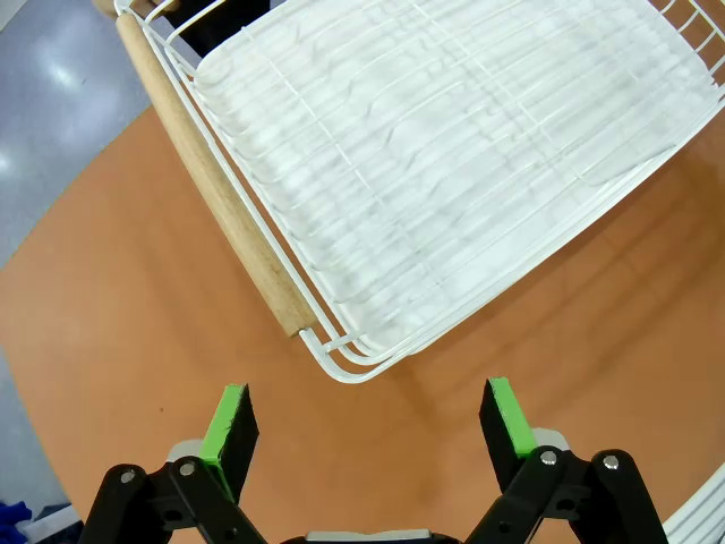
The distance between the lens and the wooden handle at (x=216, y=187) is 16.5 cm.
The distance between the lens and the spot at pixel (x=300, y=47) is 31.3 cm.
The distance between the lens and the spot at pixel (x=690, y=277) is 26.2 cm.
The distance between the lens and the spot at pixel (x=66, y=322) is 31.7 cm.
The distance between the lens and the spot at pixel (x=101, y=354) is 30.9 cm.
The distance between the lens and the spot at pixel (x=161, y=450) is 29.5 cm.
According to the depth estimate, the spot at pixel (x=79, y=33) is 115.5 cm from the camera.
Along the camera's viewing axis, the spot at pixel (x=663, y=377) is 25.8 cm out.
